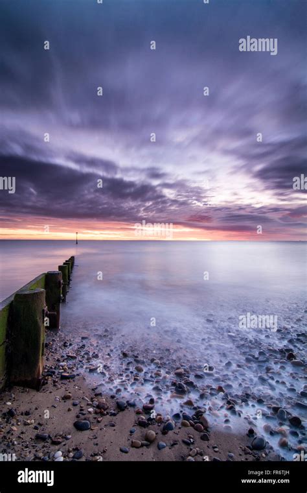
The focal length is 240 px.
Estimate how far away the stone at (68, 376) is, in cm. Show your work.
Endpoints: (60, 376), (75, 376)
Real size: about 30.6 cm
Apparent size = 75 - 60 = 15 px
Depth = focal length * real size / apparent size = 240 * 30.6 / 15 = 489.6 cm
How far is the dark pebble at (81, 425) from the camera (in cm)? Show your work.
Endpoints: (73, 425), (90, 425)
Real size: about 25.3 cm
Apparent size = 90 - 73 = 17 px
Depth = focal length * real size / apparent size = 240 * 25.3 / 17 = 357.2 cm
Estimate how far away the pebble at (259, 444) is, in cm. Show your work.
Endpoints: (251, 443), (266, 443)
Real size: about 21.4 cm
Apparent size = 266 - 251 = 15 px
Depth = focal length * real size / apparent size = 240 * 21.4 / 15 = 342.4 cm
